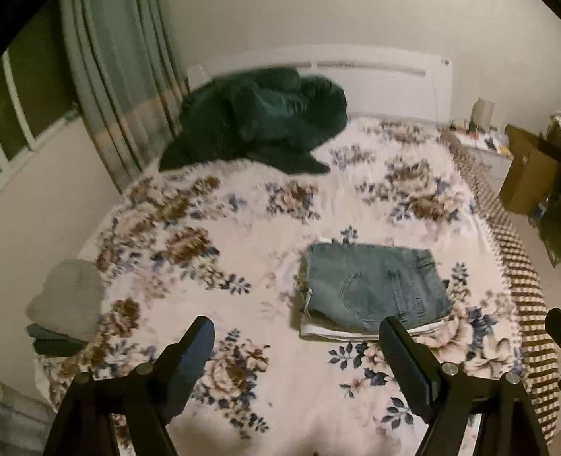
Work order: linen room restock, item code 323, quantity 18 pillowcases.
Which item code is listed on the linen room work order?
The item code listed is 323.
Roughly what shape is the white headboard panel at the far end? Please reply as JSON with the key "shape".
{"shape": "rectangular"}
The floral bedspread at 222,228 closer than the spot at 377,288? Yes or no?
No.
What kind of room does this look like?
It looks like a bedroom with curtains beside a window.
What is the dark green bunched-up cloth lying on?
On the bed
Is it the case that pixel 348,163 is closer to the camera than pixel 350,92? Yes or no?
Yes.
